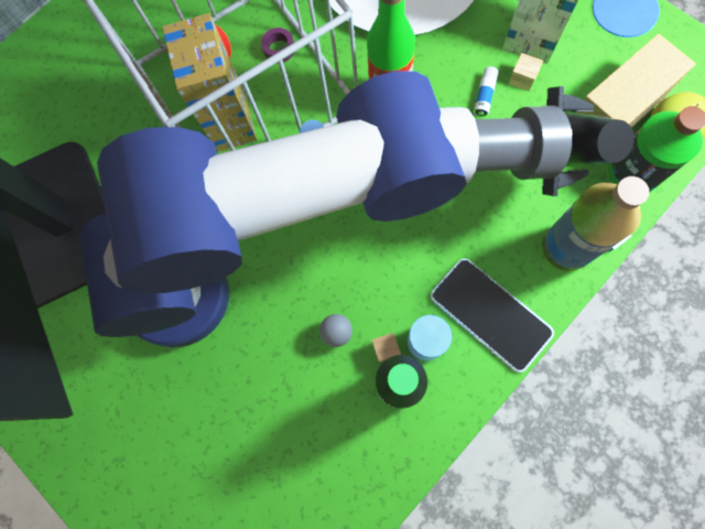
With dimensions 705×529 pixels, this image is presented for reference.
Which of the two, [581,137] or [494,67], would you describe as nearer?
[581,137]

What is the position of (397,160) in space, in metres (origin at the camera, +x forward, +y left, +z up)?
(0.508, -0.042, 0.098)

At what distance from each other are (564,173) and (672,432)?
3.778 ft

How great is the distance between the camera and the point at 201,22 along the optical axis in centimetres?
65.6

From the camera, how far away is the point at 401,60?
0.667 meters

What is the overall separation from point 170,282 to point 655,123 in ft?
1.907

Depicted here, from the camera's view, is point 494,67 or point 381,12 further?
point 494,67

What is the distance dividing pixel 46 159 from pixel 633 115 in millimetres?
820

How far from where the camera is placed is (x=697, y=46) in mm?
796

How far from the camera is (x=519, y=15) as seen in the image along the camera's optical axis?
2.414 feet

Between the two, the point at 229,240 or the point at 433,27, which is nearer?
the point at 229,240

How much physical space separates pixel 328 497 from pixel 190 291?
307 millimetres

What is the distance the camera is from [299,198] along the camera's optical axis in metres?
0.497

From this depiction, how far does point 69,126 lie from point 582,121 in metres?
0.722

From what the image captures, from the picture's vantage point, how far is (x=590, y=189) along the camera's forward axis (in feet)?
1.968

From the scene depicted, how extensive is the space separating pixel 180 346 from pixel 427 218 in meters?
0.378

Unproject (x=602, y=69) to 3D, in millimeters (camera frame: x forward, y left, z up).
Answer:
(795, -368, 287)

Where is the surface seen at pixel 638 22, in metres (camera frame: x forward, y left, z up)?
(0.807, -0.428, 0.362)

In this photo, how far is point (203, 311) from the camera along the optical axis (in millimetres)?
701

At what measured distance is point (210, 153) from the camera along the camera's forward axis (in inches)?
19.43

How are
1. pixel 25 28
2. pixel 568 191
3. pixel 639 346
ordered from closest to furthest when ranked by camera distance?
1. pixel 568 191
2. pixel 25 28
3. pixel 639 346

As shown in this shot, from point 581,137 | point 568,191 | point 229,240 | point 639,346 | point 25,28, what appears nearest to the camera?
point 229,240

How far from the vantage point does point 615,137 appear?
1.899ft
